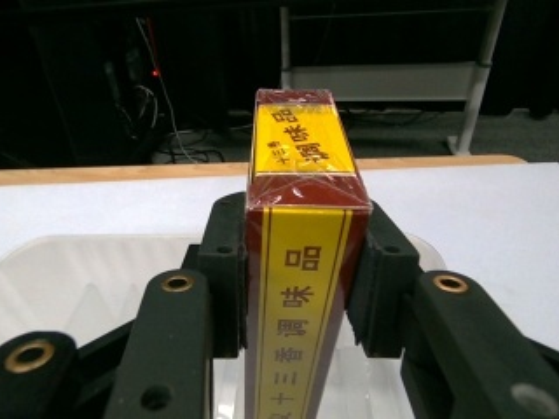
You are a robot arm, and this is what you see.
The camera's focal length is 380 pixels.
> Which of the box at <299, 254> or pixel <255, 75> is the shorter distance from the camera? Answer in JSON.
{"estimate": "box at <299, 254>"}
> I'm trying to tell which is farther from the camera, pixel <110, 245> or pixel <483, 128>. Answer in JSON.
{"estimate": "pixel <483, 128>"}
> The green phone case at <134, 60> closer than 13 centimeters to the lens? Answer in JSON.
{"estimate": null}
